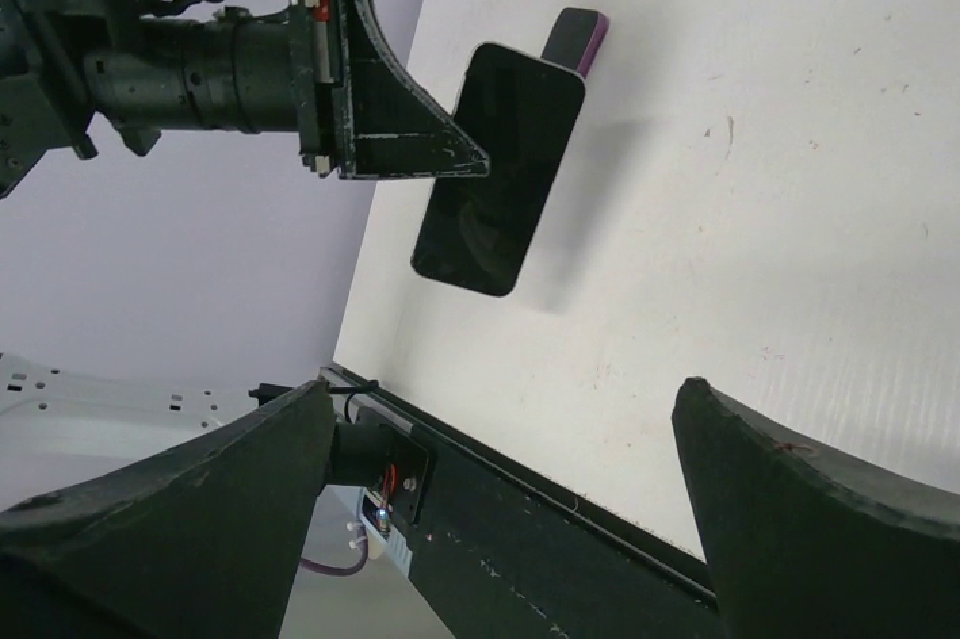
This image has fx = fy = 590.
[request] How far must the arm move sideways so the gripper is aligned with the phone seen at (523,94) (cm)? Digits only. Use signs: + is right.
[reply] +0.9
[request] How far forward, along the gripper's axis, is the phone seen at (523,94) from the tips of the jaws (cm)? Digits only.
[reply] 23.1
